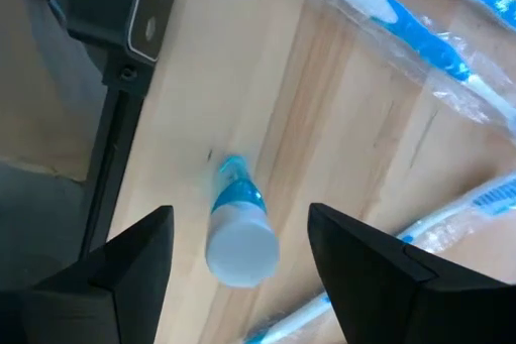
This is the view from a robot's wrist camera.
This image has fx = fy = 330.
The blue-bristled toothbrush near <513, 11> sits 16.8cm from the gripper's fingertips.
